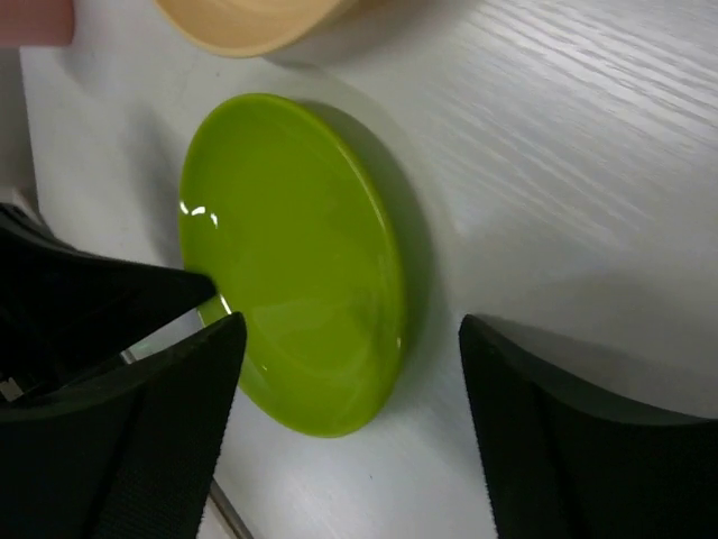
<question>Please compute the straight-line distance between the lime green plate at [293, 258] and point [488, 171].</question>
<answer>Approx. 3.8 inches.</answer>
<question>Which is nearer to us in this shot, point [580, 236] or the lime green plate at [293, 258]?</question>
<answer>Point [580, 236].</answer>
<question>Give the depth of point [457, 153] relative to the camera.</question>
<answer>Approx. 5.3 inches.</answer>
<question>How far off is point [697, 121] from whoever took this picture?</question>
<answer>Approx. 3.7 inches.</answer>
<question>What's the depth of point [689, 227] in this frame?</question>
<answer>Approx. 3.9 inches.</answer>
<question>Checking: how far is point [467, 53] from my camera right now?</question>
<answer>Approx. 4.9 inches.</answer>
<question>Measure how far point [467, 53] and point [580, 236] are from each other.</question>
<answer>Approx. 2.4 inches.</answer>
